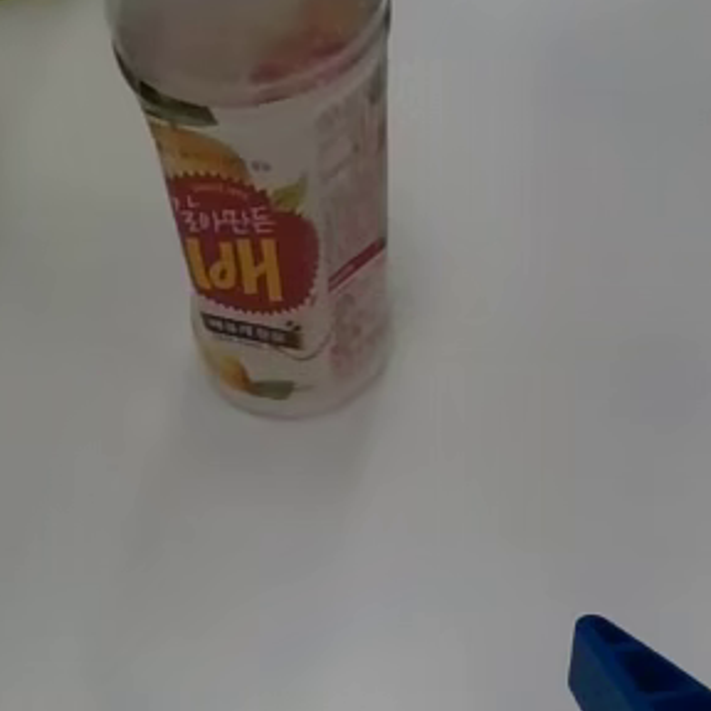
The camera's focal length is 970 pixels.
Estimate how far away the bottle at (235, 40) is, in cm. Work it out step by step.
Real span ≈ 6.3 cm
Endpoints: (112, 40), (386, 40)
Apparent span = 386 - 112 = 274 px
Distance from the camera = focal length × real span / apparent span = 970 × 6.3 / 274 = 22.3 cm
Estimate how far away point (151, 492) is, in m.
0.329
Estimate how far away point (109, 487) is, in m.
0.332
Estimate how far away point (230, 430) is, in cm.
33.7
